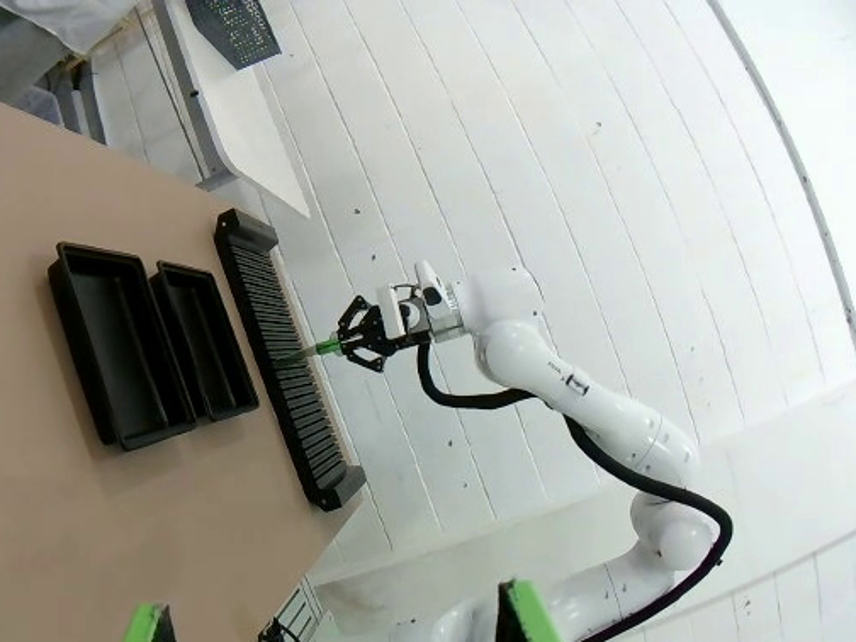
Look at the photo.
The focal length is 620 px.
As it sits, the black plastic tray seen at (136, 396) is 2.8 centimeters tall.
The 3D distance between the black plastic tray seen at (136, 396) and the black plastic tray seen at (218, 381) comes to 18.2 centimeters.
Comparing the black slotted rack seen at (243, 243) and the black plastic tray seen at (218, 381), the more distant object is the black slotted rack.
